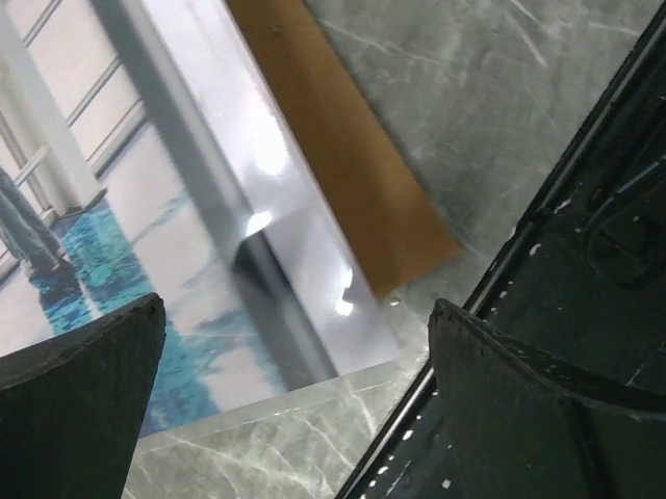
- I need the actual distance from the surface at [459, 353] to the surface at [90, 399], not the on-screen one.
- approx 9.0 centimetres
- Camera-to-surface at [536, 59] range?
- Roughly 17.2 centimetres from the viewpoint.
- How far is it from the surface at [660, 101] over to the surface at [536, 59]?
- That's roughly 4.7 centimetres.
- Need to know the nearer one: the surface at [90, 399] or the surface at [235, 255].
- The surface at [90, 399] sits closer.
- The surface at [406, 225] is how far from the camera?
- Its depth is about 18.6 centimetres.
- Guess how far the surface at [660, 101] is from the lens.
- Close to 16.8 centimetres.
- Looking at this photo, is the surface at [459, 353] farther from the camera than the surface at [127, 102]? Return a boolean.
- false
